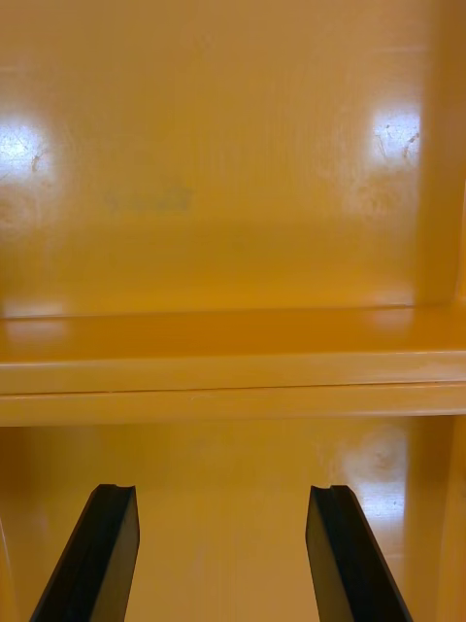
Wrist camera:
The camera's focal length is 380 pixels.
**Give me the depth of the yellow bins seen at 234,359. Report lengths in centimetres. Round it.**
Roughly 16 centimetres.

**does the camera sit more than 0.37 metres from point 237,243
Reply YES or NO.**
NO

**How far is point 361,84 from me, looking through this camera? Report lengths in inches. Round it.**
I'd estimate 8 inches.

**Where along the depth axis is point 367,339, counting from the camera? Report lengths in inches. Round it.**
About 7 inches.

